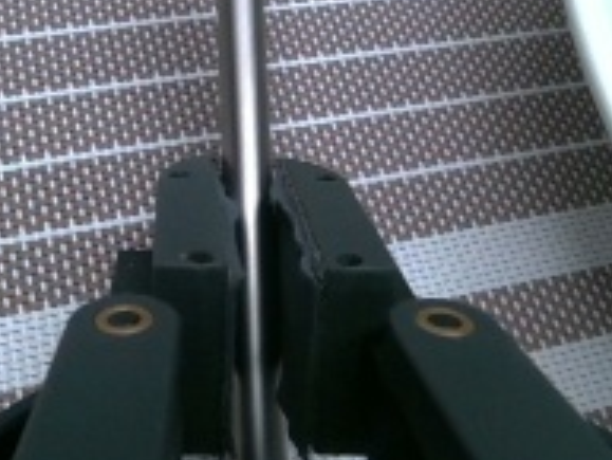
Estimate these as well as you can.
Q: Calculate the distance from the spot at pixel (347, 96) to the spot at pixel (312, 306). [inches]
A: around 2.4 in
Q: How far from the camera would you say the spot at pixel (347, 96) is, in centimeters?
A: around 13.0 cm
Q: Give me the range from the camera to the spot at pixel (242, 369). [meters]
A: around 0.091 m
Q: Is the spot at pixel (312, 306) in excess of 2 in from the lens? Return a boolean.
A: true
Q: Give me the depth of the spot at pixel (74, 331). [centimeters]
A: around 6.8 cm
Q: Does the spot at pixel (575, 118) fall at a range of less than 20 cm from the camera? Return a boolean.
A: true
